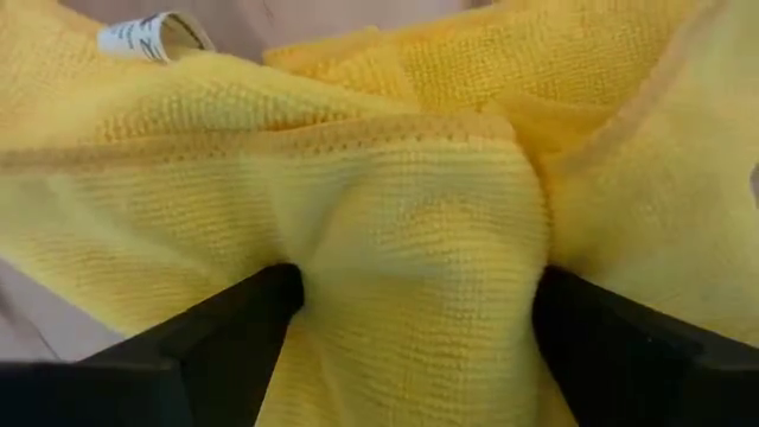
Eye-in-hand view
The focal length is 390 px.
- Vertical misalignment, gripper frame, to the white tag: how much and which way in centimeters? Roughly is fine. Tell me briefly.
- 6 centimeters up relative to the gripper axis.
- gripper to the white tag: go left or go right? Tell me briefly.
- Should be left.
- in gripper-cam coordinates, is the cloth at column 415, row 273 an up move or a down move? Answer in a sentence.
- Shift up, then it points at the cloth.
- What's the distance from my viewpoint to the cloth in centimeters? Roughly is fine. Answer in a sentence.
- It's about 8 centimeters away.
